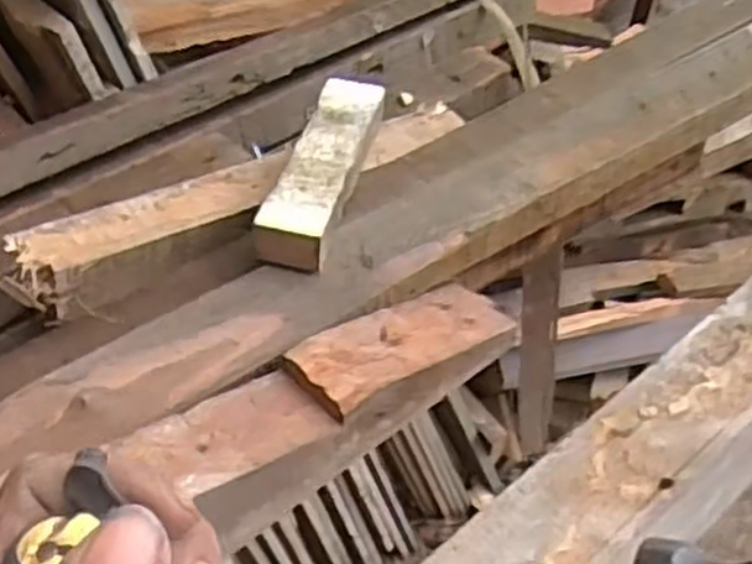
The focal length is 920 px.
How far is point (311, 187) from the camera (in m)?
0.656
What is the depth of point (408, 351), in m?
0.603
